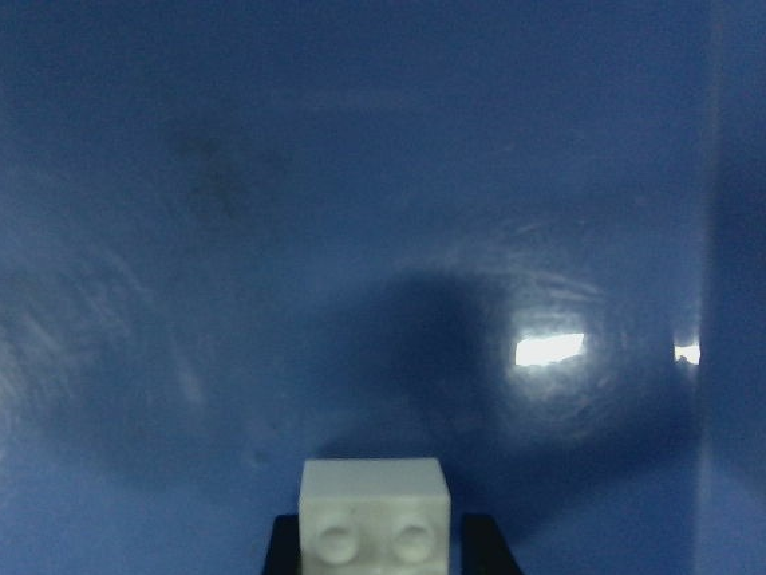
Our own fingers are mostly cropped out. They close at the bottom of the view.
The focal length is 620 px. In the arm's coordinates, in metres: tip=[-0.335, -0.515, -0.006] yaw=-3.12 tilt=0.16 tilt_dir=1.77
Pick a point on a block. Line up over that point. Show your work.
Block: at (374, 516)
Spot straight below the gripper: (389, 547)
Gap right in the image ≈ -0.006 m
Gap up in the image ≈ 0.022 m
Image right, in the arm's axes = (cos(yaw), sin(yaw)) = (cos(-3.12), sin(-3.12)) = (-1.000, -0.022)
Image up, in the arm's axes = (-sin(yaw), cos(yaw)) = (0.022, -1.000)
Move = gap right × image right + gap up × image up = -0.006 × (-1.000, -0.022) + 0.022 × (0.022, -1.000) = (0.006, -0.022) m
New position = tip + move = (-0.335, -0.515) + (0.006, -0.022) = (-0.329, -0.537) m
Length of the move = √(0.006² + (-0.022)²) = 0.023 m
Already lined up (within 0.02 m)? 0.023 ≥ 0.02, so no
